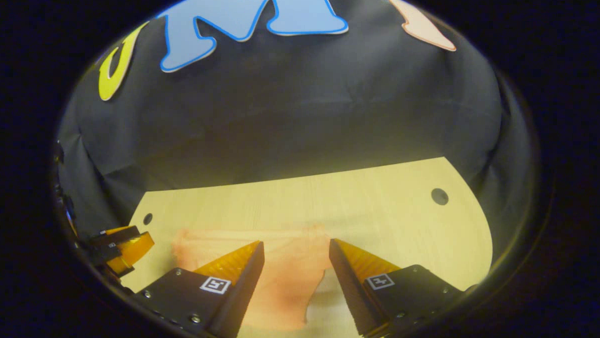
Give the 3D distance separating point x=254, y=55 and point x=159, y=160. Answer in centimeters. 38.8 cm.
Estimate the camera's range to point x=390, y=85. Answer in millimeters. 241 mm.
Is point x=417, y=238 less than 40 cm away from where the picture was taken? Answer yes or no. Yes.
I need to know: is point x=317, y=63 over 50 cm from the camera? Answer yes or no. No.
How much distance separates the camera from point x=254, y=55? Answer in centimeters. 19.7 cm.
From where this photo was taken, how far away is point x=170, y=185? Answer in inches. 15.4 in.
